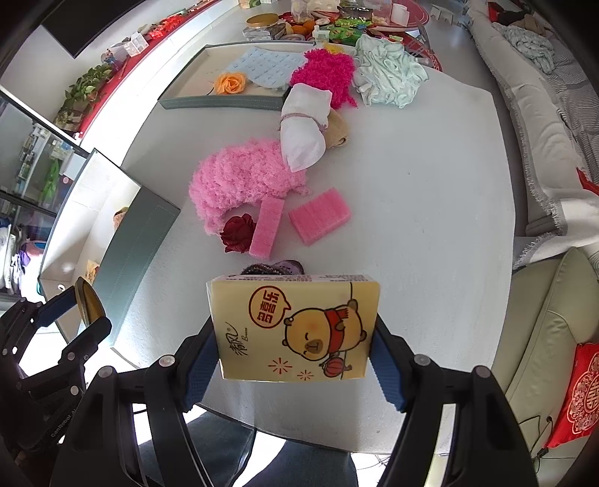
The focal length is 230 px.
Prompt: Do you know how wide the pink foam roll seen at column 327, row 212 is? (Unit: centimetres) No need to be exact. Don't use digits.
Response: Five centimetres

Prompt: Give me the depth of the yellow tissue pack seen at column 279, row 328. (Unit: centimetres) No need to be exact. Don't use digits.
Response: Nine centimetres

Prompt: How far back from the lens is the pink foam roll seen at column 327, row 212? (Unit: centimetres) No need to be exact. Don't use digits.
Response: Twenty-seven centimetres

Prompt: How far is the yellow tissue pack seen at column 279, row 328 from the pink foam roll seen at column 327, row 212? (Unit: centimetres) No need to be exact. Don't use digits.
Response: Twenty centimetres

